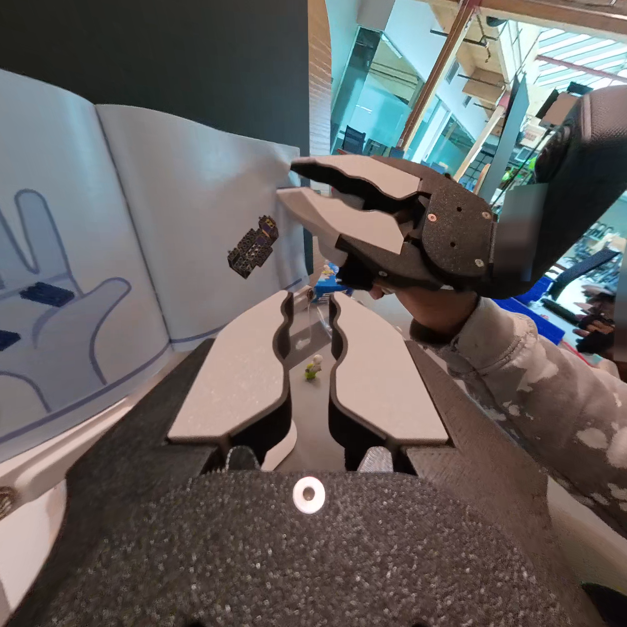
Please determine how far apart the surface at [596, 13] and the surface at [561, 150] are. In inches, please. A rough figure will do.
My estimate is 225 inches.
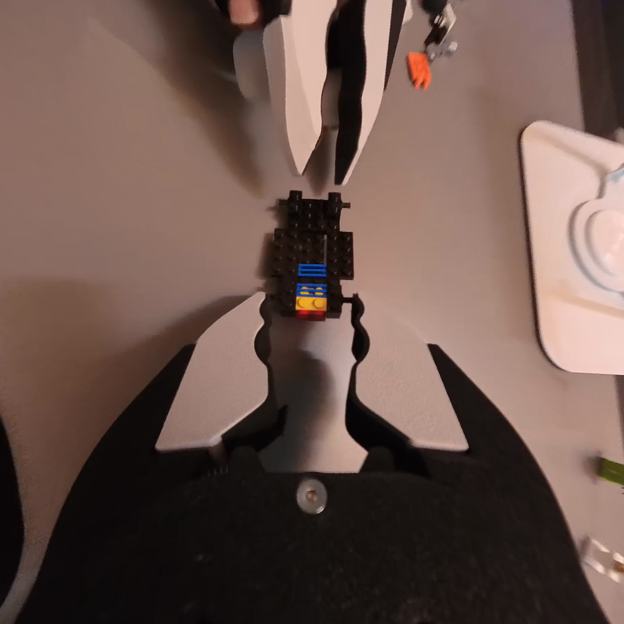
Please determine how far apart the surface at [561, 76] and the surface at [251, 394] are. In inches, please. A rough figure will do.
My estimate is 17 inches.
